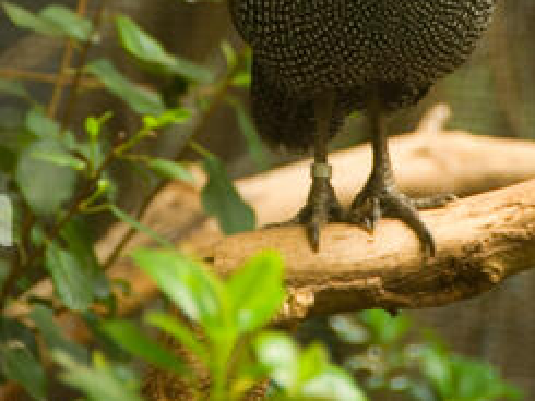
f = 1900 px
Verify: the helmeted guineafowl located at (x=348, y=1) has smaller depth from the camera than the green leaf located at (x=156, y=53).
yes
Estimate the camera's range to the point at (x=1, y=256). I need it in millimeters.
1513 mm
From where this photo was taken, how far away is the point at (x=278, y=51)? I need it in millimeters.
1339 mm
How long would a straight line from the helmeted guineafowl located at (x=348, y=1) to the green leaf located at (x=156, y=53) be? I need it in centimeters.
25.1 cm
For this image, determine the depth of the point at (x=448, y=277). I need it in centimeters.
130.9 cm
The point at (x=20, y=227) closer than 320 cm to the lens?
yes
